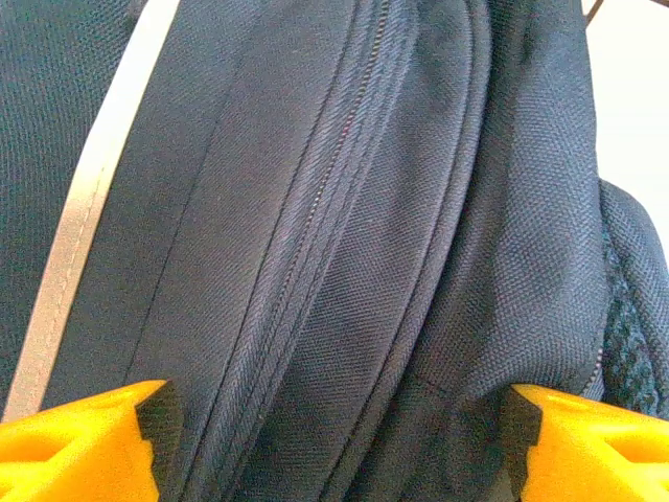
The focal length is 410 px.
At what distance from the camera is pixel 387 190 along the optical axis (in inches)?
4.07

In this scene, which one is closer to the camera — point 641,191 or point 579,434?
point 579,434

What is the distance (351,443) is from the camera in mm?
101

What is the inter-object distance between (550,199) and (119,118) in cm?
10.6

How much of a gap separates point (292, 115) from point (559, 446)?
86 millimetres

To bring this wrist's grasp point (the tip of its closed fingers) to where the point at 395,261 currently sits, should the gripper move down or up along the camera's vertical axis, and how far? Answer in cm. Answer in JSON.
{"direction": "up", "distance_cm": 3.2}

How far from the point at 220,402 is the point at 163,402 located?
1.3 cm

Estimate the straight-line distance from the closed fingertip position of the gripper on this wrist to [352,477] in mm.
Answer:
25

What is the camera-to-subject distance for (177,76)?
0.107 m

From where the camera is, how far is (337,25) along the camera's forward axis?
0.321 feet

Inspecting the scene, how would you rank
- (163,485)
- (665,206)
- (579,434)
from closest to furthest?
(579,434) → (163,485) → (665,206)

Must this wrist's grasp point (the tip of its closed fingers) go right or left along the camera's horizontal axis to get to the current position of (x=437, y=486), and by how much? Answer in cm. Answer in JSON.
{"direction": "right", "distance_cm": 2.4}

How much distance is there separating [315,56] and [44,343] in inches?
4.02

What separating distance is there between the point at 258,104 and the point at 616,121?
0.156 meters

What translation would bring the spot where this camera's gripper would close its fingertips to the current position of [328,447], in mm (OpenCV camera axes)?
(-2, 14, 8)

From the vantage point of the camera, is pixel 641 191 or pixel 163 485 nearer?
pixel 163 485

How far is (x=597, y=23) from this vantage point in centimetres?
17.6

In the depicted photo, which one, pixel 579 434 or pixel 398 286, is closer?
pixel 579 434

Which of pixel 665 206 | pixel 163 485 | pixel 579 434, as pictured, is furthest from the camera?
pixel 665 206

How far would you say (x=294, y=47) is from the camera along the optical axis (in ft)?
0.326

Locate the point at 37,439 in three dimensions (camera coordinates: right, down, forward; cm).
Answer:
(-5.1, 3.2, 7.0)

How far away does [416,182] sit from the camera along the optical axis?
0.329 feet

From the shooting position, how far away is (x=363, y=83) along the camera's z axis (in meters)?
0.098

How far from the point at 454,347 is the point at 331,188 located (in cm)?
4.7

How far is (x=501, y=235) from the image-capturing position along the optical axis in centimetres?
9.1

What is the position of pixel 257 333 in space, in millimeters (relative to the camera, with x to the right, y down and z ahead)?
(-17, 18, 95)

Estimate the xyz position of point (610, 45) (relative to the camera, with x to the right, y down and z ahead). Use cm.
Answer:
(11.9, -8.9, 17.4)
